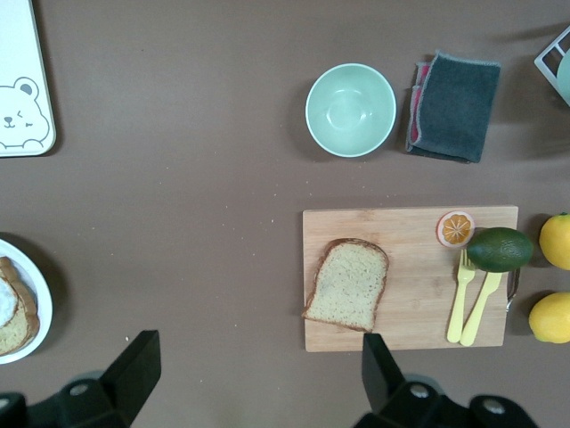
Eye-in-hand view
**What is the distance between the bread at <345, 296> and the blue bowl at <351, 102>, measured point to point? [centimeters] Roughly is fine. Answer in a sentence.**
That's roughly 29 cm.

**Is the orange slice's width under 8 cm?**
yes

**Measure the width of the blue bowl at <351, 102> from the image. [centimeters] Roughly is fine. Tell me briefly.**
Looks like 12 cm.

